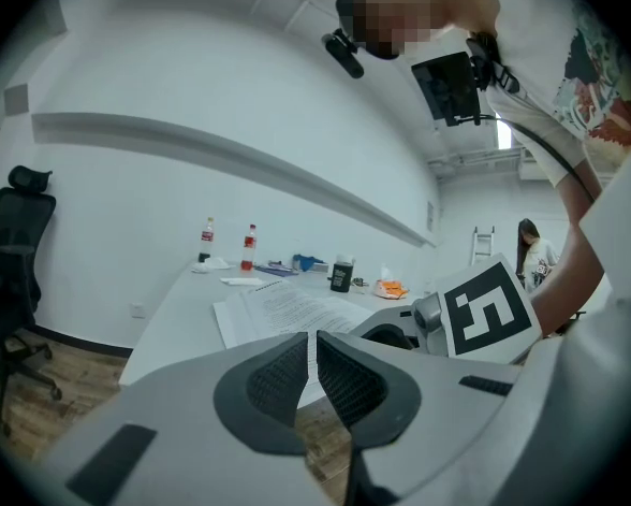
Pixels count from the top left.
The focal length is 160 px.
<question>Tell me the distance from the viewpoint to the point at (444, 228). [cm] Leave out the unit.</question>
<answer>297</answer>
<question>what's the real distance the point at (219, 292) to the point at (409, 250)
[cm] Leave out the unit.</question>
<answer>280</answer>
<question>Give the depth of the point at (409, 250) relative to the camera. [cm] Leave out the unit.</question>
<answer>251</answer>
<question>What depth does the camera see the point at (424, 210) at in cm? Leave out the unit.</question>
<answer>249</answer>
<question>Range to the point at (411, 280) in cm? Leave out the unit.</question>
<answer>266</answer>
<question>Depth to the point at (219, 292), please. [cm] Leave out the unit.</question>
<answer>37</answer>
